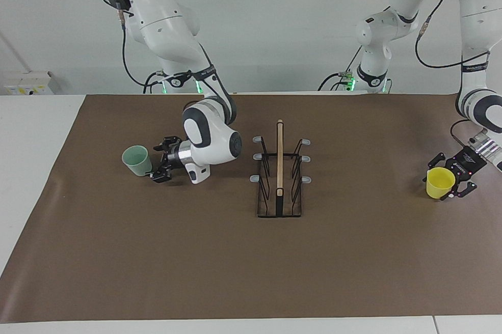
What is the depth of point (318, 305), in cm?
80.0
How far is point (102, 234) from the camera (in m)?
0.90
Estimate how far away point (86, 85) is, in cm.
194.8
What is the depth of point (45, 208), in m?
0.94
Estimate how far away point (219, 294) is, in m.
0.81
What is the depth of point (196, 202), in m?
0.96
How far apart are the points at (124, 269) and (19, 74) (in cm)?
166.6
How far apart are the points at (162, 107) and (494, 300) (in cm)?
121.3
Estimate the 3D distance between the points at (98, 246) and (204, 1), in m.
1.24
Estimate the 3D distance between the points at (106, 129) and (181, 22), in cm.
58.0
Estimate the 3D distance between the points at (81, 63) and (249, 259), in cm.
164.6
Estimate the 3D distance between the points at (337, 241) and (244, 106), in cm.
61.2
